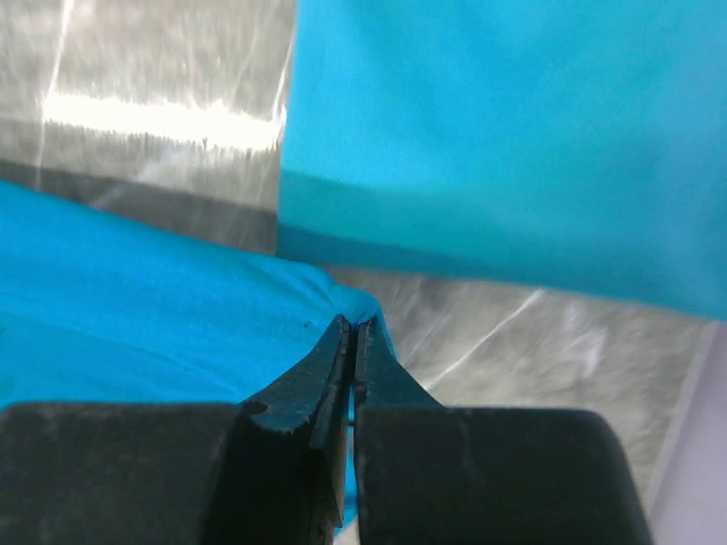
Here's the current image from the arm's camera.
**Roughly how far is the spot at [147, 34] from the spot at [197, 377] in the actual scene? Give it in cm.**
The distance is about 18.8 cm.

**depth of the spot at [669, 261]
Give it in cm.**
Approximately 22.0 cm.

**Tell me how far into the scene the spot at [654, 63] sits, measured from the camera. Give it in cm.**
I'd estimate 19.7 cm.

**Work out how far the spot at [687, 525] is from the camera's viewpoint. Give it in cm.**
Looks like 28.0 cm.

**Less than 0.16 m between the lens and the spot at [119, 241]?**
No.

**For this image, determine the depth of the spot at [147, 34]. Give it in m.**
0.228 m from the camera.

